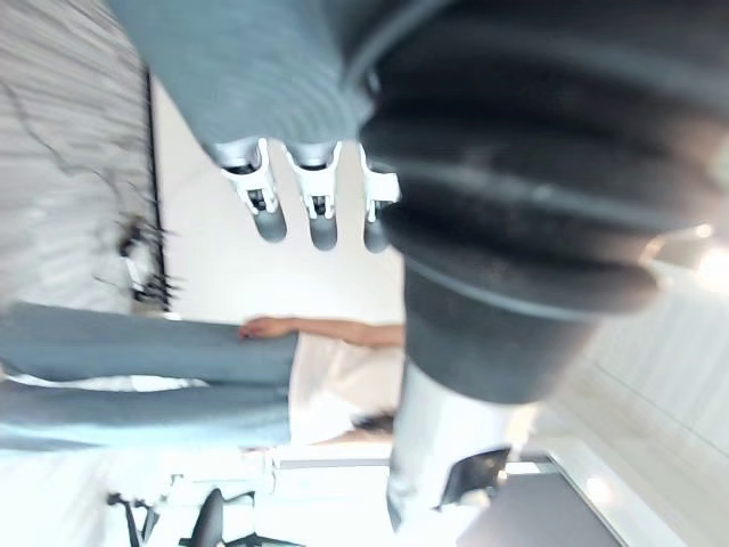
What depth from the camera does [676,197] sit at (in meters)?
0.078

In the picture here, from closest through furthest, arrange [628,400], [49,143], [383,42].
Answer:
[383,42], [49,143], [628,400]

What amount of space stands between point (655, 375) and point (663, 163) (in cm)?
245.8

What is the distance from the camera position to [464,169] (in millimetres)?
76

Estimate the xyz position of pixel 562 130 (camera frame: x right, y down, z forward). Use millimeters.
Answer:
(40, -33, 73)

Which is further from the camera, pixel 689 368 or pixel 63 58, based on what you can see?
pixel 689 368

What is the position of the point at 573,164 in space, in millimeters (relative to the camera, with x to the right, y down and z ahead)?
(41, -25, 71)

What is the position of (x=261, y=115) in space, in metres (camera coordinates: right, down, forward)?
(-0.028, -0.042, 0.085)

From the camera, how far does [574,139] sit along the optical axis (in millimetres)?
72

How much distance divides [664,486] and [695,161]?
2362 mm

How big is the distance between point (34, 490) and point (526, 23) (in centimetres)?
154.4

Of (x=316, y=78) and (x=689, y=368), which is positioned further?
(x=689, y=368)

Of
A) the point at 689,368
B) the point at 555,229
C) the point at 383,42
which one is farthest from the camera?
the point at 689,368

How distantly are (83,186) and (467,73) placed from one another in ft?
4.887

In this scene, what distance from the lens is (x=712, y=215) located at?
8.4cm

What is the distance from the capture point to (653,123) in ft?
0.234

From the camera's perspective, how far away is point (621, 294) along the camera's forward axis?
3.68 inches

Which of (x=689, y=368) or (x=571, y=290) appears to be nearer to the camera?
(x=571, y=290)

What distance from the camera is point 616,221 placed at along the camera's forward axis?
0.079m

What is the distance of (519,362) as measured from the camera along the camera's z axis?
0.118 metres

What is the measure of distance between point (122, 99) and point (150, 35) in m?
1.664

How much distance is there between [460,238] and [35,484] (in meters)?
1.501

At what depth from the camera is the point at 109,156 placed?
1.271m
